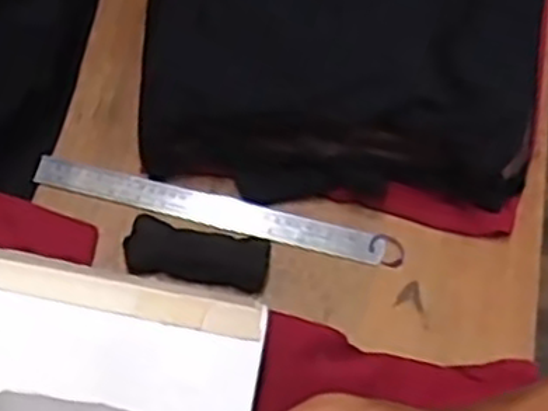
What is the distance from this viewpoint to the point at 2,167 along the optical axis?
0.777 m

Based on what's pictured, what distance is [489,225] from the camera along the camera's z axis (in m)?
0.804

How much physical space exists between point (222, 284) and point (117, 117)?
19.9cm

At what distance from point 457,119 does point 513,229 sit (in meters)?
0.126

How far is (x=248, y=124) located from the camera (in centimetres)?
74.4

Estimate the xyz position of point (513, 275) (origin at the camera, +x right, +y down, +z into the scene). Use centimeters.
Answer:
(21.3, 6.4, 80.0)

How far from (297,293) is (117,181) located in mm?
197

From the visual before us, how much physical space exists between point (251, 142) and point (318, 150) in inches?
2.34

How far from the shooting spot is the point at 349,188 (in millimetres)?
806

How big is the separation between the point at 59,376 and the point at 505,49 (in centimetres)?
53.1

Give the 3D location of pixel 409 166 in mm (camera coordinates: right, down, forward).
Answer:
(117, -33, 779)

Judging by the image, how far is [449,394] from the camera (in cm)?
72.7

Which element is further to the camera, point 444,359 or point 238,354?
point 444,359

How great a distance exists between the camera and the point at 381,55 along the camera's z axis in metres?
0.771

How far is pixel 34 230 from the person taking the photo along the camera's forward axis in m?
0.773

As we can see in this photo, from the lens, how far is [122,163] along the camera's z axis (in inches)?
32.17

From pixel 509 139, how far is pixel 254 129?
213mm

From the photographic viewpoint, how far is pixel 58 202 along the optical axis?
0.797 meters

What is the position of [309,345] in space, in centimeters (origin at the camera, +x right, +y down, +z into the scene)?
(2.7, 11.1, 68.7)
